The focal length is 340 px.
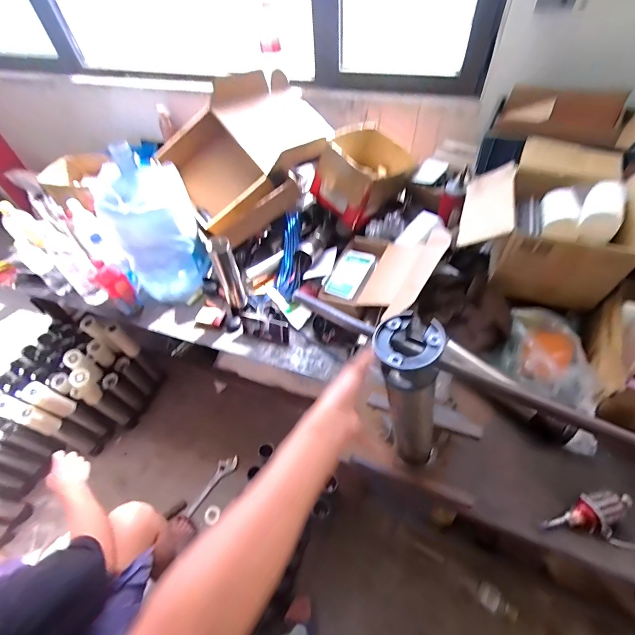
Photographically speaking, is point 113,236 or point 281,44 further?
point 281,44

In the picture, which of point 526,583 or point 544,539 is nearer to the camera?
point 544,539

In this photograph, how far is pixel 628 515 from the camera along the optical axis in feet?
2.139

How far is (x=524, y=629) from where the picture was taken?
1091 mm

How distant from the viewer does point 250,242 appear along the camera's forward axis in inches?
47.79

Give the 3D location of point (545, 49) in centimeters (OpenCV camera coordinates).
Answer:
(74.4, -87.2, 111.6)

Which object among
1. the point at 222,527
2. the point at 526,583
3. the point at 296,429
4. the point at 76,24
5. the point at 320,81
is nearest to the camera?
the point at 222,527

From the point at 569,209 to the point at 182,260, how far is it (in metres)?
1.156

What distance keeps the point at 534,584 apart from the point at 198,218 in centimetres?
167.9

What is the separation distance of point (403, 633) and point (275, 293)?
1.214 meters

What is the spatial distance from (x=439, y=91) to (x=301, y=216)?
0.797m

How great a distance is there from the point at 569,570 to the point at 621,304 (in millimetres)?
859

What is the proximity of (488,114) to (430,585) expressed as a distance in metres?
1.720

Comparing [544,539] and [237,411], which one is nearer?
[544,539]

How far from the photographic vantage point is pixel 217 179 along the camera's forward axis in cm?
149.1

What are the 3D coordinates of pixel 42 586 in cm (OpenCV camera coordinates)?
(-55.8, 54.7, 69.6)

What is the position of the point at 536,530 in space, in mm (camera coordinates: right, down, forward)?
(430, 418, 675)

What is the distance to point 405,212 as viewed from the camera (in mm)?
1261

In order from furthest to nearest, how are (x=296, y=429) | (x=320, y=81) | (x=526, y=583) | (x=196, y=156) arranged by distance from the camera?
(x=320, y=81) → (x=196, y=156) → (x=526, y=583) → (x=296, y=429)

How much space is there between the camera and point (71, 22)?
173.6 centimetres

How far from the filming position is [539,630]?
1077 mm

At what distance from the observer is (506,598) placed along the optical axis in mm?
1124

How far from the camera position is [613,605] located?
0.992 metres
